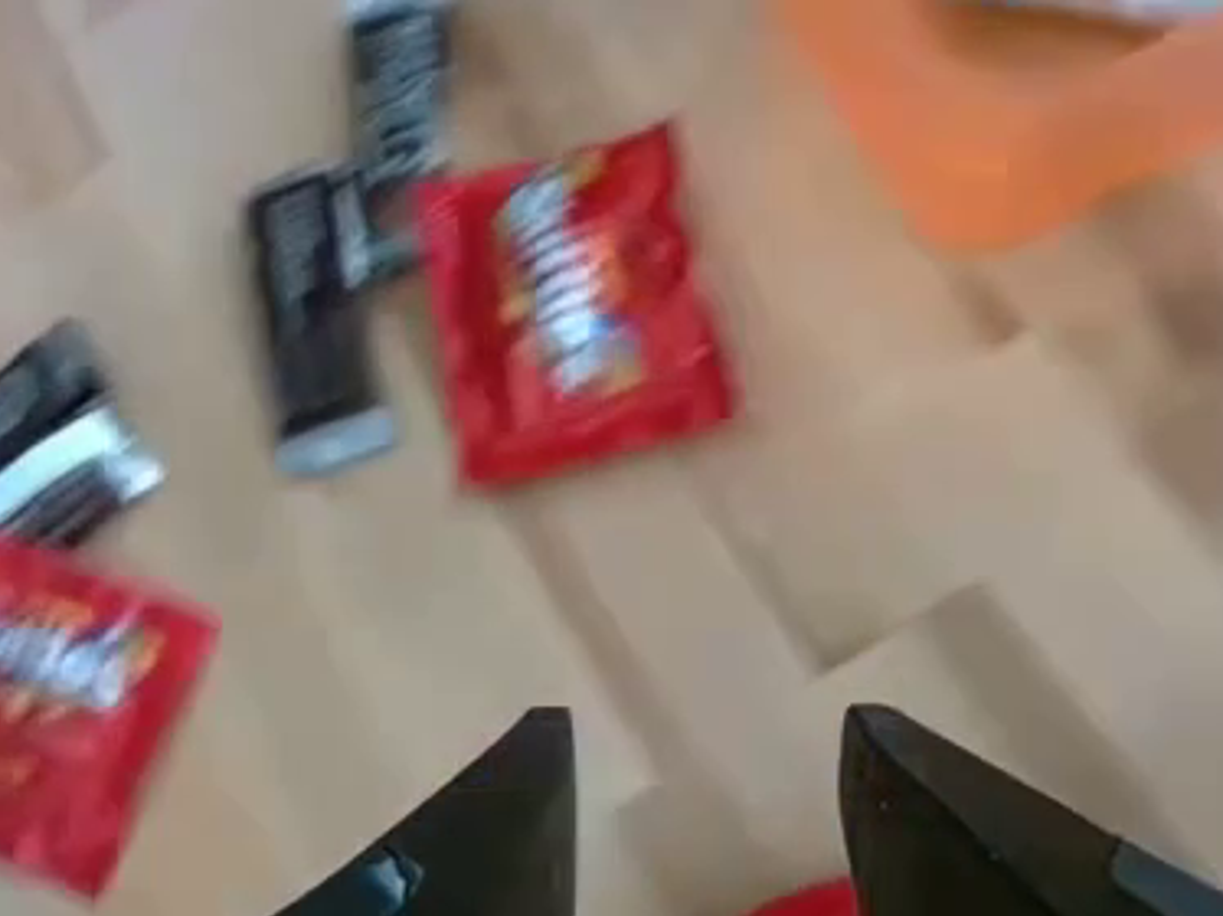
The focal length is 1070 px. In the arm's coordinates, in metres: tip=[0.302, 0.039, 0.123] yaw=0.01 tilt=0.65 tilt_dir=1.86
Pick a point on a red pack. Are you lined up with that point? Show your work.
Red pack: at (586, 371)
Spot straight below the gripper: (807, 818)
Offset right in the image ≈ -0.048 m
Offset up in the image ≈ 0.104 m
Image right, in the arm's axes = (cos(yaw), sin(yaw)) = (cos(0.01), sin(0.01)) = (1.000, 0.010)
Image up, in the arm's axes = (-sin(yaw), cos(yaw)) = (-0.010, 1.000)
Move = offset right * image right + offset up * image up = -0.048 * (1.000, 0.010) + 0.104 * (-0.010, 1.000) = (-0.049, 0.104) m
Target = tip + move = (0.302, 0.039) + (-0.049, 0.104) = (0.253, 0.143) m
Distance to move = sqrt((-0.049)^2 + 0.104^2) = 0.115 m
Lined up (within 0.02 m)? 0.115 >= 0.02, so no
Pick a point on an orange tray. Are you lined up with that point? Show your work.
Orange tray: at (1015, 112)
Spot straight below the gripper: (807, 818)
Offset right in the image ≈ 0.046 m
Offset up in the image ≈ 0.126 m
Image right, in the arm's axes = (cos(yaw), sin(yaw)) = (cos(0.01), sin(0.01)) = (1.000, 0.010)
Image up, in the arm's axes = (-sin(yaw), cos(yaw)) = (-0.010, 1.000)
Move = offset right * image right + offset up * image up = 0.046 * (1.000, 0.010) + 0.126 * (-0.010, 1.000) = (0.045, 0.126) m
Target = tip + move = (0.302, 0.039) + (0.045, 0.126) = (0.347, 0.165) m
Distance to move = sqrt(0.045^2 + 0.126^2) = 0.134 m
Lined up (within 0.02 m)? 0.134 >= 0.02, so no
